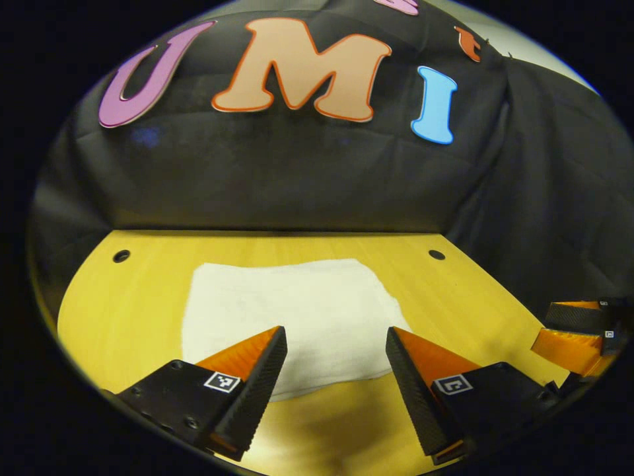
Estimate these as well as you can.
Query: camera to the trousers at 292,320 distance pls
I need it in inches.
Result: It's roughly 11.7 in from the lens.
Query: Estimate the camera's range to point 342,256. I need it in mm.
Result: That's 464 mm.
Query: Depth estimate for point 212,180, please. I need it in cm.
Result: About 38.7 cm.
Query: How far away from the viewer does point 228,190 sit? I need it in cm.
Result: About 40.8 cm.
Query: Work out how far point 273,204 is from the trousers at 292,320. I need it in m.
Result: I get 0.278 m.
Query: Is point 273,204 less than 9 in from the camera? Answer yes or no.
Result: No.
